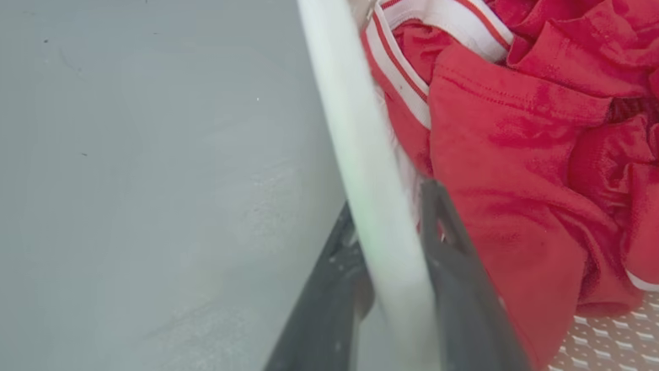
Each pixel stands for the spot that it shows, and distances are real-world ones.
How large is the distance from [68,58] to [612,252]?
0.310m

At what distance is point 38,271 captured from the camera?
0.249 metres

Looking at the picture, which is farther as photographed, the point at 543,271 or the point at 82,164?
the point at 82,164

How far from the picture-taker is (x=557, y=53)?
18.1 cm

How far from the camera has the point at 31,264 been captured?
249mm

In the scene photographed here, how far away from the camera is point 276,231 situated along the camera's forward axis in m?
0.246

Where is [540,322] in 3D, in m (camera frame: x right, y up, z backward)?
(0.097, -0.064, -0.180)

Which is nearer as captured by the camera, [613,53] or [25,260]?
[613,53]

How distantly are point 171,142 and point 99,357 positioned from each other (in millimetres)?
120

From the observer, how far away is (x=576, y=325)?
0.633 feet

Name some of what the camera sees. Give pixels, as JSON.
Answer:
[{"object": "white handle bar", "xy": [344, 70]}]

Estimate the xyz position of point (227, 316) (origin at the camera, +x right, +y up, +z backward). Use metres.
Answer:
(-0.054, -0.072, -0.244)

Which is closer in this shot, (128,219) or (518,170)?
(518,170)

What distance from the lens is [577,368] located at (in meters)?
0.171

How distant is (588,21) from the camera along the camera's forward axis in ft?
0.583

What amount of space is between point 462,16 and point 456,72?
0.029 meters

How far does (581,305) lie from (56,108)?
0.302 m

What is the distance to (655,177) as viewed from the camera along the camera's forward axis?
0.554 feet
